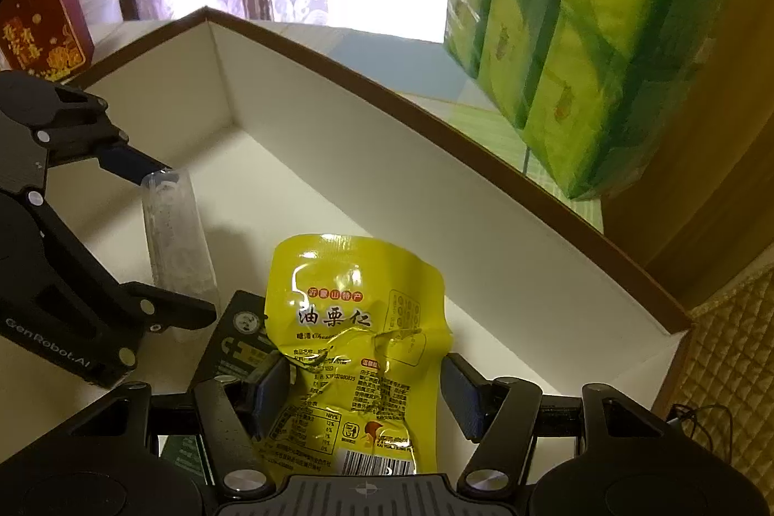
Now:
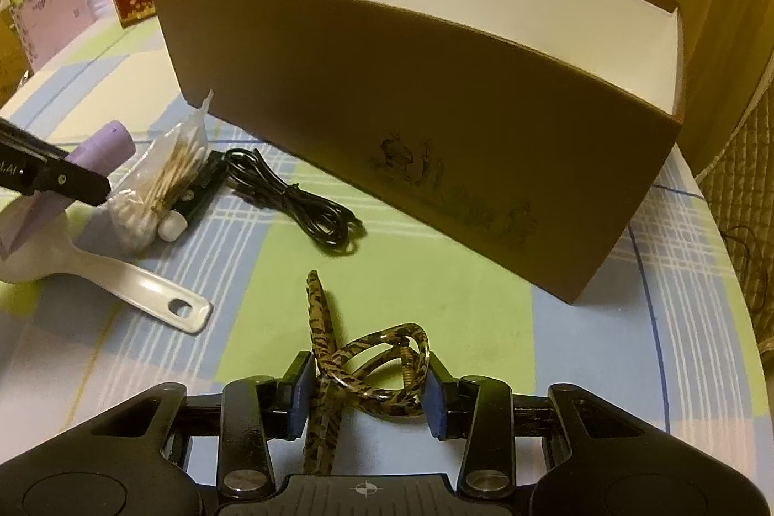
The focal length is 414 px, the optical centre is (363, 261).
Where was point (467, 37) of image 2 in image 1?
out of view
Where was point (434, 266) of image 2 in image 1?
out of view
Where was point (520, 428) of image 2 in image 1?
on the gripper
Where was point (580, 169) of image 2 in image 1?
out of view
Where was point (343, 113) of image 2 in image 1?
hidden
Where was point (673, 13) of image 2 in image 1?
[673, 337]
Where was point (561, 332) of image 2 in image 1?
out of view
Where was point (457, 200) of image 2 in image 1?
out of view
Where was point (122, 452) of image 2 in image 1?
on the gripper
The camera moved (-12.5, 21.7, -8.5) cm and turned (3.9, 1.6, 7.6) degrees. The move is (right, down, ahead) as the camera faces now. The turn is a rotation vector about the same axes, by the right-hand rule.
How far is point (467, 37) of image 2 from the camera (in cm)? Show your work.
Match in image 1: out of view, so can't triangulate
Estimated depth ≈ 13.0 cm
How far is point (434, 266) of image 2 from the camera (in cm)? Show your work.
Match in image 1: out of view, so can't triangulate
Estimated depth ≈ 21.0 cm
